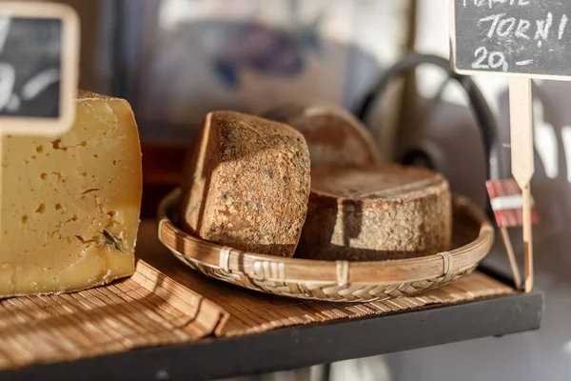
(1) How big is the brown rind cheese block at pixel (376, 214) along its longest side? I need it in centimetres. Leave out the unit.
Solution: 13.5
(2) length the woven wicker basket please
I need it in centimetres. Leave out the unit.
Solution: 27.5
